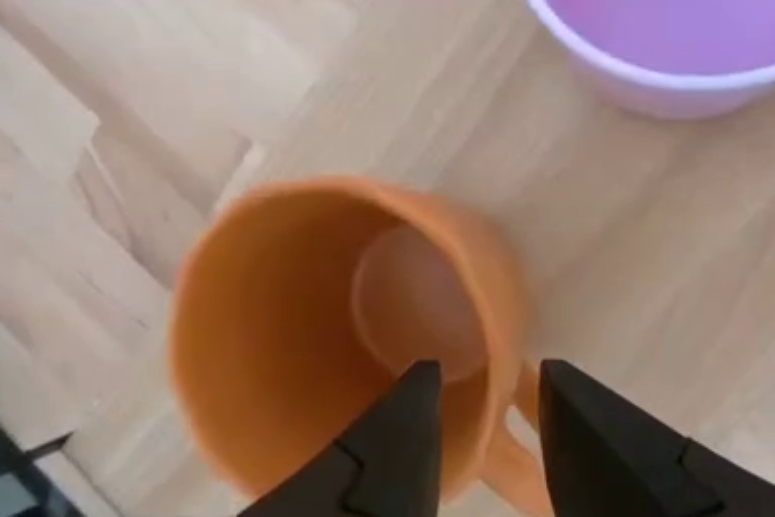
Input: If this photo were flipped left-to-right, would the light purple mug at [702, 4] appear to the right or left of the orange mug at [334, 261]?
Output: left
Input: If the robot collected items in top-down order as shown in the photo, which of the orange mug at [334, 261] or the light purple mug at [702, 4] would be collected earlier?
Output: the light purple mug
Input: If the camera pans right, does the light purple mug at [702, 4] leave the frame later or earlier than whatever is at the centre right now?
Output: later
